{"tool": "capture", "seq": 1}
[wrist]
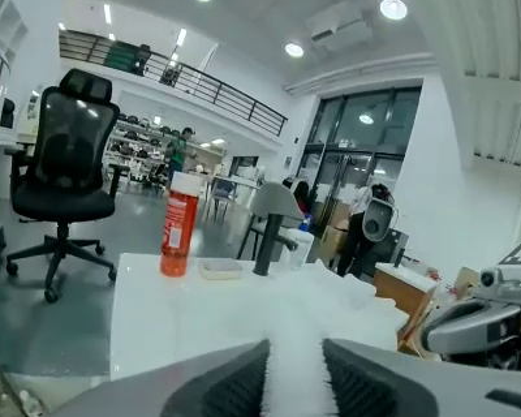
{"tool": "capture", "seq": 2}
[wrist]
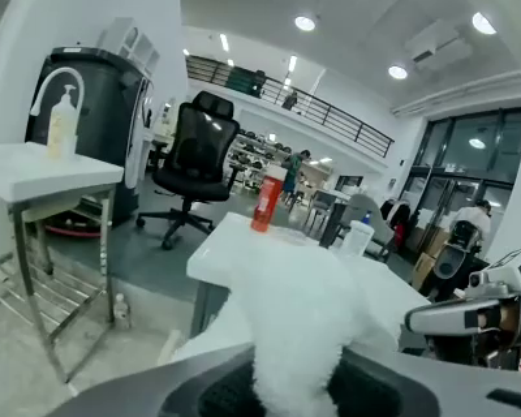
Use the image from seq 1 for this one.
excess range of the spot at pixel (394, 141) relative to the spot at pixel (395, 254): 1.45 metres
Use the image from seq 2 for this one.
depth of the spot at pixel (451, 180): 3.58 metres
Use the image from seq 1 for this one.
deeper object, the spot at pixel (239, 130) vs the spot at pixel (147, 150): The spot at pixel (239, 130)
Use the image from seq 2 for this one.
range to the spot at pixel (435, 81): 3.89 metres
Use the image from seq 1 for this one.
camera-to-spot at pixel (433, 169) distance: 2.90 metres
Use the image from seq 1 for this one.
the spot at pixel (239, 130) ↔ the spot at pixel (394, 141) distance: 4.51 metres
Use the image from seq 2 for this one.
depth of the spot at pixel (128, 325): 0.85 metres
